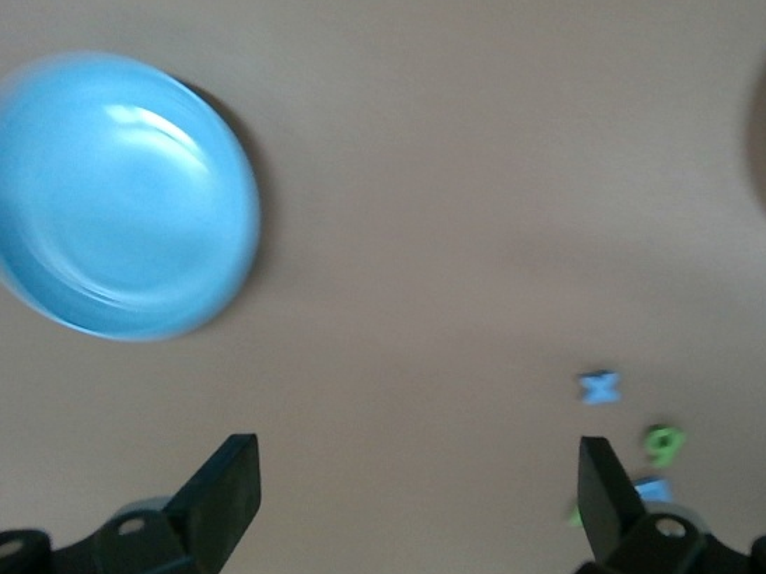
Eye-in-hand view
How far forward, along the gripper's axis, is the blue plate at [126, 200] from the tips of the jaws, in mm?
Estimated 251 mm.
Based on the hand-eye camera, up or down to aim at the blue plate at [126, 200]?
Up.
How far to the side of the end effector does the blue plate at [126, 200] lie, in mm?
From here, 236 mm left.
